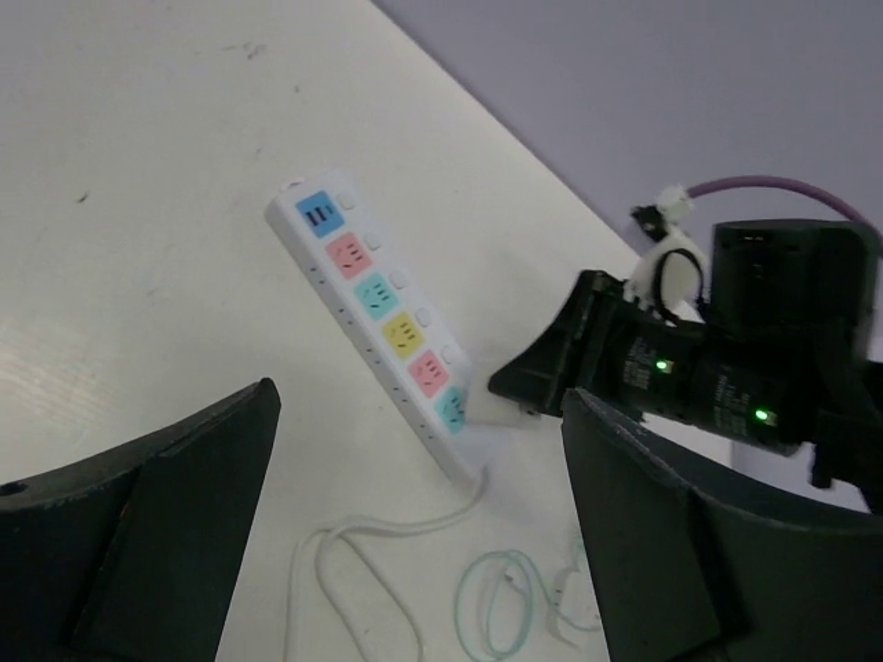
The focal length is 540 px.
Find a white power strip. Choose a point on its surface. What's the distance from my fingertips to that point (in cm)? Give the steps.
Where the fingertips would meet: at (418, 398), depth: about 14.9 cm
White power strip: at (320, 217), depth: about 45.5 cm
Ahead = object depth - fingertip depth = 45.5 - 14.9 = 30.6 cm
Right of the fingertips: about -9.4 cm
Down from the fingertips: about -11.7 cm
Straight-line distance = sqrt(ahead^2 + right^2 + down^2) = sqrt(30.6^2 + (-9.4)^2 + (-11.7)^2) = 34.1 cm
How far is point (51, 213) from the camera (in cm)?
36.4
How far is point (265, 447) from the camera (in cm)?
14.3
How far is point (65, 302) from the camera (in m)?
0.36
